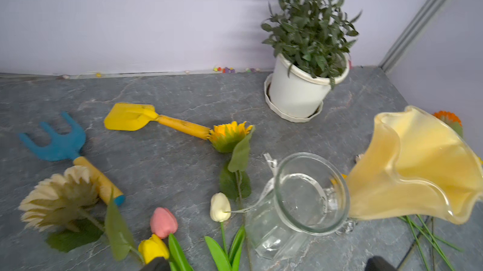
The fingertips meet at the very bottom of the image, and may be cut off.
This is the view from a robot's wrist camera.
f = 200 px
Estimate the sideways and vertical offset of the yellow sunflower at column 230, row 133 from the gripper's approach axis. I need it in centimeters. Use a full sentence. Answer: To line the gripper up with the yellow sunflower at column 230, row 133 in its own frame, it should move 6.3cm left and 5.8cm down.
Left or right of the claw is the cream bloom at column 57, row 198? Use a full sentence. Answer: To center on the cream bloom at column 57, row 198, the arm must translate left.
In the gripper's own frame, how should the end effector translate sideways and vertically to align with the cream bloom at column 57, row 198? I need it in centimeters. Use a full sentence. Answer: Aligning the claw with the cream bloom at column 57, row 198 in gripper coordinates takes 26.6cm left and 8.1cm down.
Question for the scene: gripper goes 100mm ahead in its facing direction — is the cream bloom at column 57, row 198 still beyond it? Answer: Yep
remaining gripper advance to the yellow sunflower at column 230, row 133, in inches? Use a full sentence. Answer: Measured along the approach axis, the fingertips are short of the yellow sunflower at column 230, row 133 by 11.8in.
